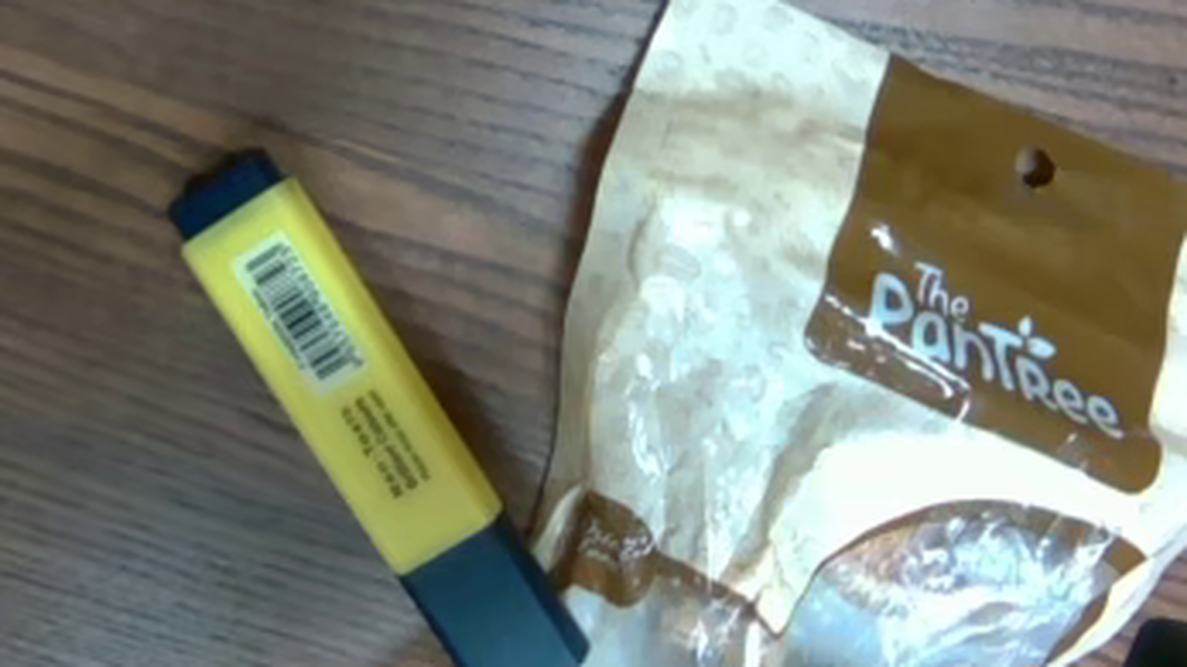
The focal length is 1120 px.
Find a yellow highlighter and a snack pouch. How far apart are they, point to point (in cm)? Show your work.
Yellow highlighter: at (261, 247), depth: about 20.3 cm
Snack pouch: at (959, 364), depth: about 19.6 cm
Difference in the image plane: about 12.6 cm
Depth difference = 20.3 - 19.6 = 0.7 cm
Total distance = sqrt(difference in the image plane^2 + depth difference^2) = sqrt(12.6^2 + 0.7^2) = 12.6 cm
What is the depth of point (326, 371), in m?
0.205
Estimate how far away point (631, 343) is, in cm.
20.3
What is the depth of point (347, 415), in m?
0.206
